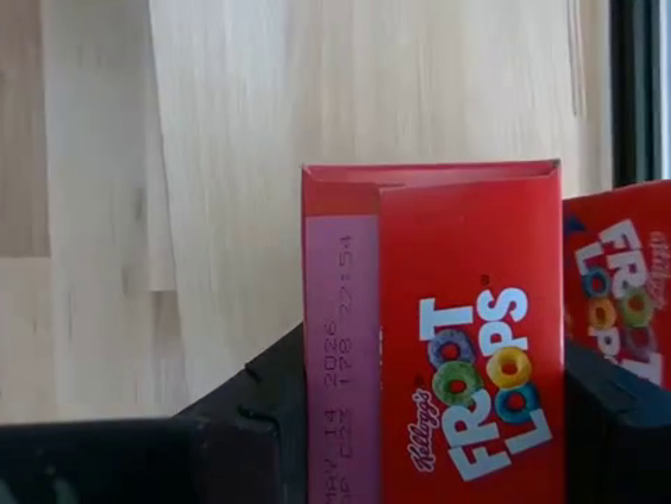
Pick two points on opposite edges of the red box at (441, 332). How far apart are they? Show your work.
Actual size ~ 4.1 cm
Endpoints: (305, 335), (561, 331)
Size in pixels = sqrt((561 - 305)**2 + (335 - 331)**2) = 256 px
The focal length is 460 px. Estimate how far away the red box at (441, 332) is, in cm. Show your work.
Distance from the camera = focal length * actual size / size in pixels = 460 * 4.1 / 256 = 7.4 cm
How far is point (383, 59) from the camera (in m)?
0.21
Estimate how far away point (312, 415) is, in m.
0.08
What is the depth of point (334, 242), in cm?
7.2
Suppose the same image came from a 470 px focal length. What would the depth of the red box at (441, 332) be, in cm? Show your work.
Distance from the camera = focal length * actual size / size in pixels = 470 * 4.1 / 256 = 7.5 cm
